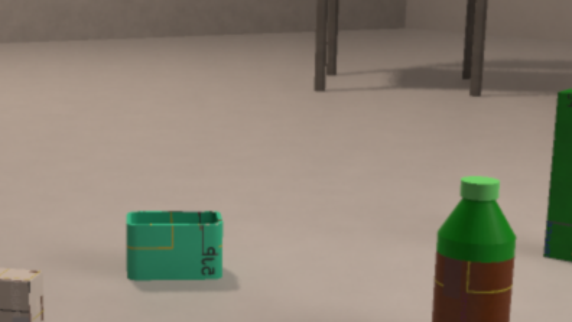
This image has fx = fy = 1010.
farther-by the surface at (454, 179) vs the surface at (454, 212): 71.0 cm
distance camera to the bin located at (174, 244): 99.3 cm
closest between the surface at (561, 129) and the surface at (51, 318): the surface at (51, 318)
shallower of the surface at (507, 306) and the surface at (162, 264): the surface at (507, 306)
